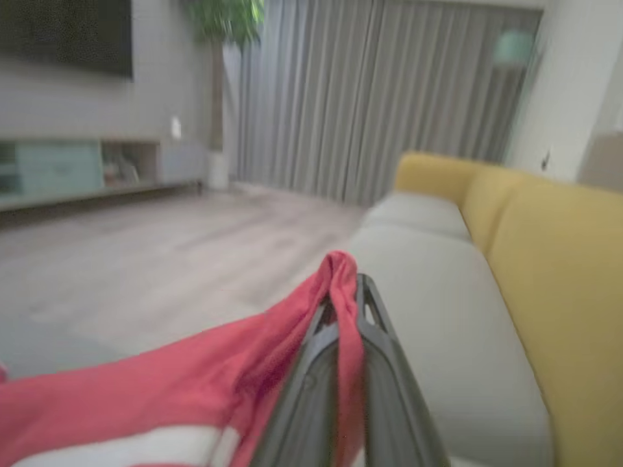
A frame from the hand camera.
> Tell me how far into the scene the point at (300, 135) sits, measured from the camera. [centimetres]
370 centimeters from the camera.
> depth from camera for the point at (422, 63)
[centimetres]
It's 310 centimeters away.
> Which is nearer to the camera, would you say: the point at (533, 120) or the point at (593, 83)?
The point at (593, 83) is nearer the lens.
> From the camera, how far is the point at (442, 111) (centimetres)?
The camera is 313 centimeters from the point at (442, 111).
